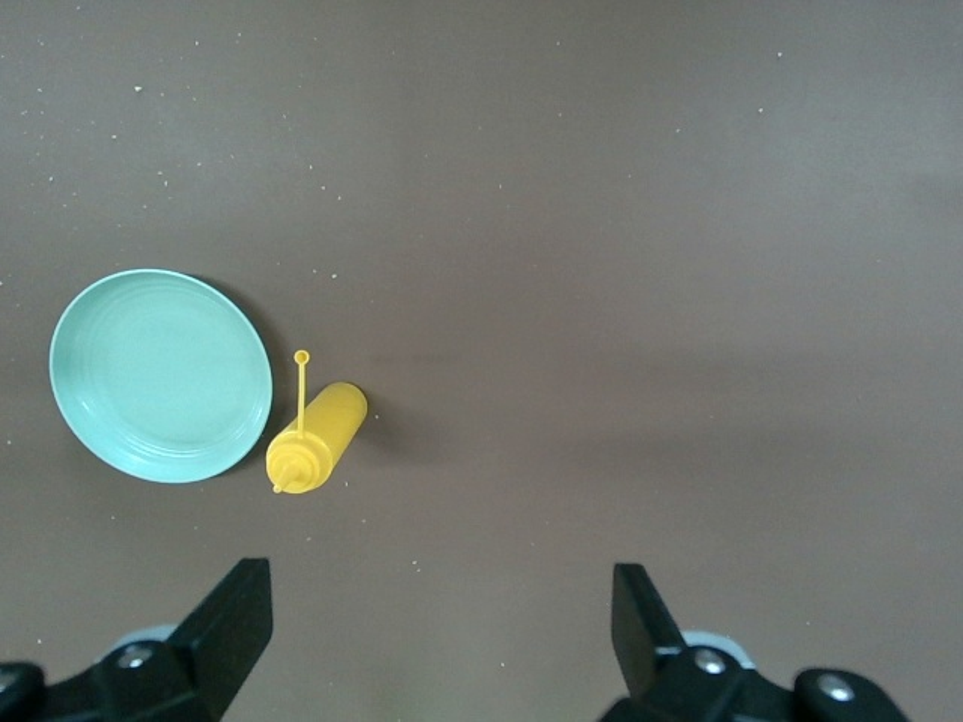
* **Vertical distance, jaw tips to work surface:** 15 inches.
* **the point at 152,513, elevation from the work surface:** 0 inches.
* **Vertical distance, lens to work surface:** 21 inches.
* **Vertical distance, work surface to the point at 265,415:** 1 inch.
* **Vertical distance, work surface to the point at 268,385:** 1 inch.
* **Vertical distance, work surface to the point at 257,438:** 1 inch.
